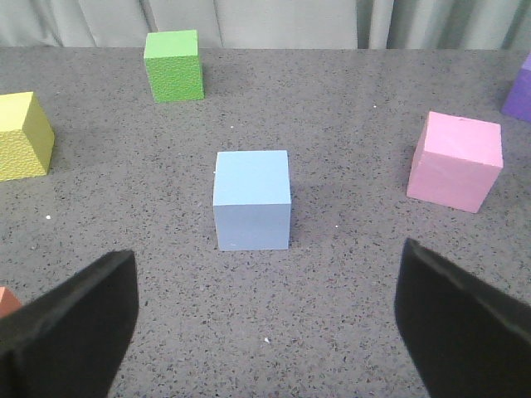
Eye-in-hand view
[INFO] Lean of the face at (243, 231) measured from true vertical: 2°
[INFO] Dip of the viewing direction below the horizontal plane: 48°
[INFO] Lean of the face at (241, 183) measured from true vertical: 89°
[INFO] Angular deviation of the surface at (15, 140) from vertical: 2°
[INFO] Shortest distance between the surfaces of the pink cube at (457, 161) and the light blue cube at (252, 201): 11 cm
